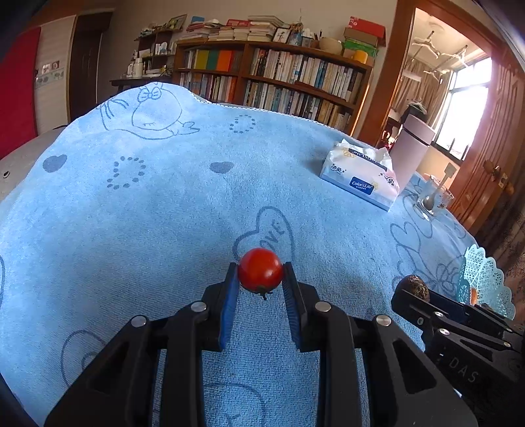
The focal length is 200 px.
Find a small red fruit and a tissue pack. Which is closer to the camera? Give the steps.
Small red fruit: at (259, 266), depth ~ 10.9 cm
Tissue pack: at (361, 171), depth ~ 26.3 cm
Depths: 10.9 < 26.3
Answer: small red fruit
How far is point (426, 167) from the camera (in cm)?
283.7
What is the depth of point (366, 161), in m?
0.27
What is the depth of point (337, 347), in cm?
5.4
